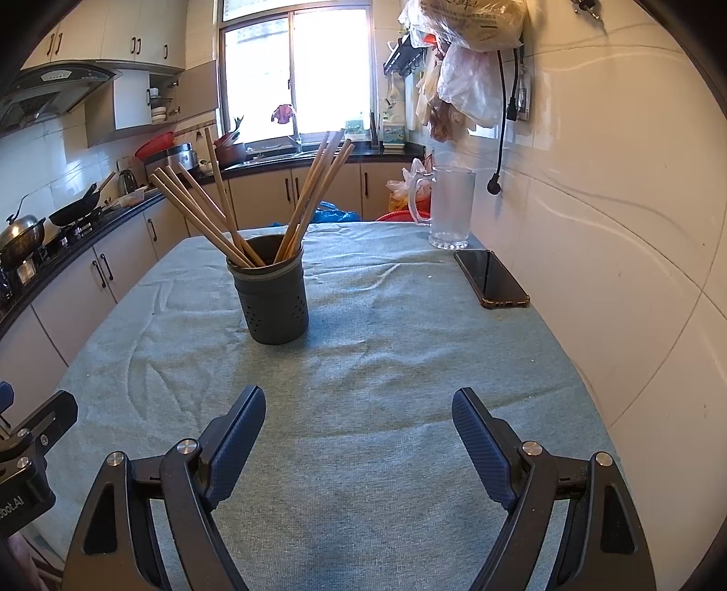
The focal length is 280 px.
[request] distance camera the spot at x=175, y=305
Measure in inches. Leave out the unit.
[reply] 14.6
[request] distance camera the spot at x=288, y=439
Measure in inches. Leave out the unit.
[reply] 8.3
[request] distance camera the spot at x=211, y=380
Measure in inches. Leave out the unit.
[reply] 10.2
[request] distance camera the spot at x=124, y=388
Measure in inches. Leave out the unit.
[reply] 9.4
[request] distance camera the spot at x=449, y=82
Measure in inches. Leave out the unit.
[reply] 19.3
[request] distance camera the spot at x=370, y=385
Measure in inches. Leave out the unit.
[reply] 10.2
